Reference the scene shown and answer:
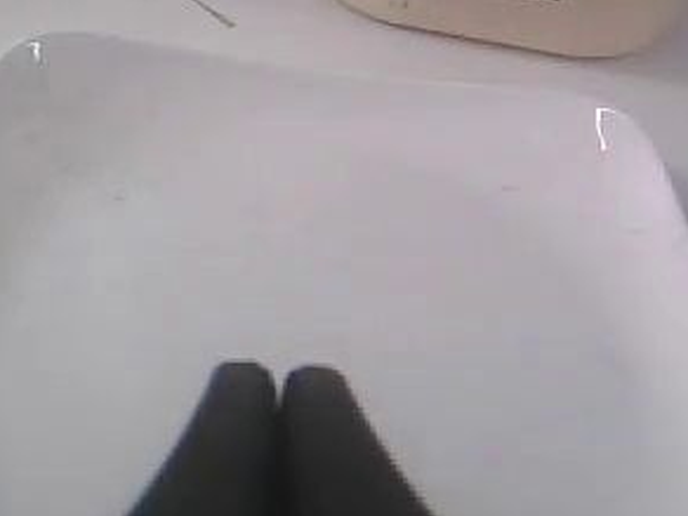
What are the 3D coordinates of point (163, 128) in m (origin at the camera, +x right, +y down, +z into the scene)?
(-0.068, -0.049, 0.435)

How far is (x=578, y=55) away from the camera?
19.93 inches

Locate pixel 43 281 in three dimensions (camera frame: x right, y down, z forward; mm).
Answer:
(-95, 8, 367)

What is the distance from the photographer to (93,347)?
35.0cm

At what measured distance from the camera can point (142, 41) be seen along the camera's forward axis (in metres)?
0.445

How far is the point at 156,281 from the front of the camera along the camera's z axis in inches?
14.68

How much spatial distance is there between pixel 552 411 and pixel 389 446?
2.05 inches

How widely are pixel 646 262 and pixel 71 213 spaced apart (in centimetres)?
19.7

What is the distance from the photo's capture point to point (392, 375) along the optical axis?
1.166 ft

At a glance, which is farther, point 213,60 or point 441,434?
point 213,60

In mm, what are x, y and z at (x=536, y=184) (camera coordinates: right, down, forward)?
(71, -27, 433)

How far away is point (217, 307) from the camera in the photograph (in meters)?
0.367

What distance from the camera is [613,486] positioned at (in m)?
0.335

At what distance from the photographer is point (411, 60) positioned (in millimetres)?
494

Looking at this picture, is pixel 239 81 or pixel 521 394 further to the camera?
pixel 239 81

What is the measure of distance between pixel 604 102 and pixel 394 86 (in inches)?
3.72

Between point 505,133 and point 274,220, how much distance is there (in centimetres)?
10.4

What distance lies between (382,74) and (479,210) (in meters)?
0.095

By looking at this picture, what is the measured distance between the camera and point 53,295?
1.191 feet

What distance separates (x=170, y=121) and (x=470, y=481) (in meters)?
0.185
